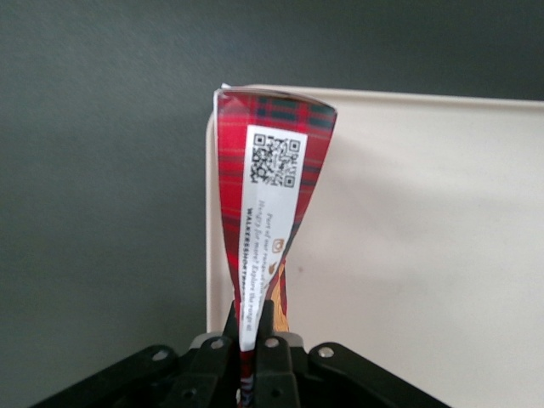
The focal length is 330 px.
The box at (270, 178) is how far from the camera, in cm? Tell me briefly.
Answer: About 10.2 cm.
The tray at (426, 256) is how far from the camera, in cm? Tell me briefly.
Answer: About 25.3 cm.
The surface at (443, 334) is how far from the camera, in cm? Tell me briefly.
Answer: About 26.8 cm.
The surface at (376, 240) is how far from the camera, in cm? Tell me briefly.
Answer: About 24.9 cm.
